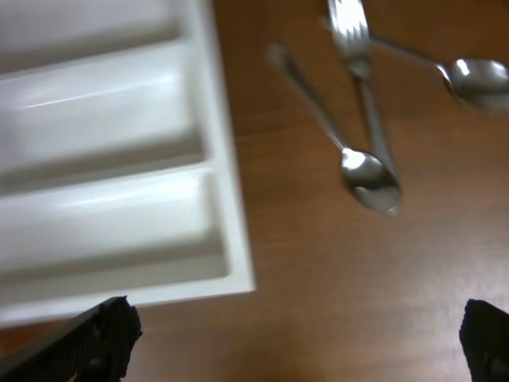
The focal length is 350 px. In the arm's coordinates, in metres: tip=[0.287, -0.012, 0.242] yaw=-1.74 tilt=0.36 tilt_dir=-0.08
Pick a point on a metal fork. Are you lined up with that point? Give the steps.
Metal fork: at (348, 25)
Where the gripper would land: (305, 207)
Error right in the picture: about 0.040 m
Error up in the picture: about 0.174 m
Picture right, in the arm's axes = (cos(yaw), sin(yaw)) = (cos(-1.74), sin(-1.74)) = (-0.168, -0.986)
Picture up, in the arm's axes = (-sin(yaw), cos(yaw)) = (0.986, -0.168)
Move = error right * picture right + error up * picture up = 0.040 * (-0.168, -0.986) + 0.174 * (0.986, -0.168) = (0.165, -0.069) m
Target = tip + move = (0.287, -0.012) + (0.165, -0.069) = (0.452, -0.081) m
Length of the move = sqrt(0.165^2 + (-0.069)^2) = 0.179 m
Lined up (within 0.02 m)? 0.179 >= 0.02, so no
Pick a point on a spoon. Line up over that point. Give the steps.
Spoon: at (372, 184)
Where the gripper would land: (305, 207)
Error right in the picture: about 0.066 m
Error up in the picture: about 0.023 m
Picture right, in the arm's axes = (cos(yaw), sin(yaw)) = (cos(-1.74), sin(-1.74)) = (-0.168, -0.986)
Picture up, in the arm's axes = (-sin(yaw), cos(yaw)) = (0.986, -0.168)
Move = error right * picture right + error up * picture up = 0.066 * (-0.168, -0.986) + 0.023 * (0.986, -0.168) = (0.012, -0.069) m
Target = tip + move = (0.287, -0.012) + (0.012, -0.069) = (0.299, -0.081) m
Length of the move = sqrt(0.012^2 + (-0.069)^2) = 0.070 m
Lined up to begin with (within 0.02 m)? 0.070 >= 0.02, so no
